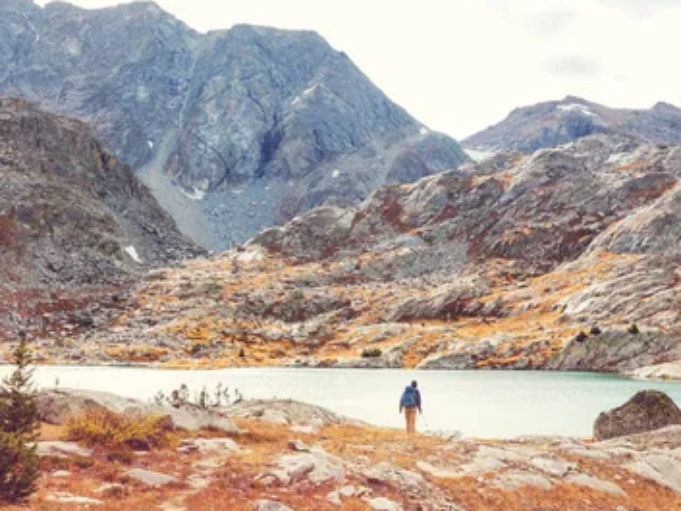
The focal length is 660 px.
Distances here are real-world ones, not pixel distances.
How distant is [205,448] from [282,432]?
18.3 feet

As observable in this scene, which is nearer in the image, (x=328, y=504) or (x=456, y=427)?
(x=328, y=504)

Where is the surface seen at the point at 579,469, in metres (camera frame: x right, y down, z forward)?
(9.78, 8.76, 25.80)

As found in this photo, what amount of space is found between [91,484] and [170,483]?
2382 mm

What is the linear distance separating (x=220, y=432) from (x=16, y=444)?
41.1 feet

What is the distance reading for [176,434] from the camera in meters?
27.0

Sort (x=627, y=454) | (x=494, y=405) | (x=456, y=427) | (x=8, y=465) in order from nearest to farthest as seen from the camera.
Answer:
(x=8, y=465) → (x=627, y=454) → (x=456, y=427) → (x=494, y=405)

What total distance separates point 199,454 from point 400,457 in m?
7.77

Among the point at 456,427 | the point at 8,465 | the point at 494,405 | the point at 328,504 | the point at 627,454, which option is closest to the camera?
the point at 8,465

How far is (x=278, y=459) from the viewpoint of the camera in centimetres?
2347

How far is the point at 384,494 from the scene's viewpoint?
21.2 meters

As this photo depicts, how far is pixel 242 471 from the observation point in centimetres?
2255

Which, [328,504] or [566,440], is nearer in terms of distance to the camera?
[328,504]

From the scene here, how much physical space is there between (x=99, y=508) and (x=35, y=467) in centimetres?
196

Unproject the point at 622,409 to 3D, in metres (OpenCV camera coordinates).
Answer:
(19.26, 10.56, 43.15)

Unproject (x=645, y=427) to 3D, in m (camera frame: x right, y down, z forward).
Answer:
(20.10, 11.33, 41.41)

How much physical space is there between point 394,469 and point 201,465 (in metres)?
6.86

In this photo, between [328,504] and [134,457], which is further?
[134,457]

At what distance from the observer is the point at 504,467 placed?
25.5 m

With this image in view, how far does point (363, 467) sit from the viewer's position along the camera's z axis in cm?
2360

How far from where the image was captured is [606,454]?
2813cm

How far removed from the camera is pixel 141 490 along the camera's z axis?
20.2m

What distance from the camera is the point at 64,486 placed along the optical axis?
64.2 ft
